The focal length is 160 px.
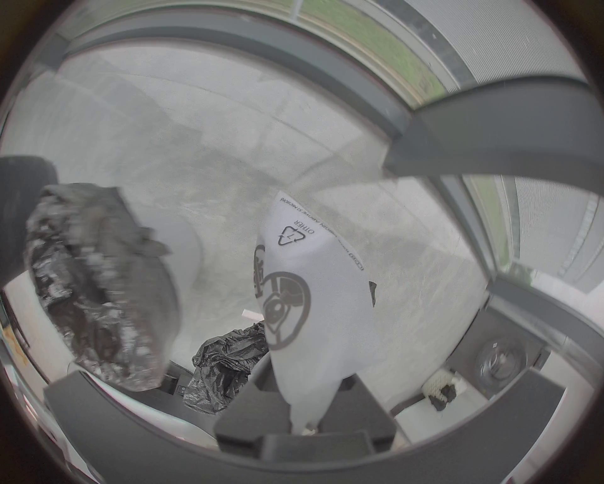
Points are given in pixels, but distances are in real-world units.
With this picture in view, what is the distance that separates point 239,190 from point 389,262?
0.432 metres

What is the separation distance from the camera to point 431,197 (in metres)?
0.411

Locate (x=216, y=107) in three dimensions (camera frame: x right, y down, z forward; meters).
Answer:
(-0.161, -0.258, 0.234)

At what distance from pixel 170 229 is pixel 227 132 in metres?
0.220

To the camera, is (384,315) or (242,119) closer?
(242,119)

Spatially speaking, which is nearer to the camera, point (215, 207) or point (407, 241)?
point (215, 207)

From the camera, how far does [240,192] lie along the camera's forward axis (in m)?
0.298

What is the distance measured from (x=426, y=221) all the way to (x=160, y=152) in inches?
27.66

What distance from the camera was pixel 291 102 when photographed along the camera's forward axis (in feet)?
0.863

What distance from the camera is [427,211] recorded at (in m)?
0.421

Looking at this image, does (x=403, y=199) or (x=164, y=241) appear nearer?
(x=164, y=241)

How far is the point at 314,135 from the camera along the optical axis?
0.293 meters

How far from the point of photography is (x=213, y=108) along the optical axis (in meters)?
0.232

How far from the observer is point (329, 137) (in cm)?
30.1

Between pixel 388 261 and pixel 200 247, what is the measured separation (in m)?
0.481

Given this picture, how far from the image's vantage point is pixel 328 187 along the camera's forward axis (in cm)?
33.4

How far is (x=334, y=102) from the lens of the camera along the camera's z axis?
0.279 meters

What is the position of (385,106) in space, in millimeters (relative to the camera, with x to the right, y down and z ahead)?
(182, -296, 263)

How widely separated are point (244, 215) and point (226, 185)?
0.225 ft

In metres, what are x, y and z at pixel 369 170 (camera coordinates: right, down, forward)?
(0.156, -0.167, 0.342)

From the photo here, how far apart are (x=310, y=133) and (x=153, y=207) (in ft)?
1.157
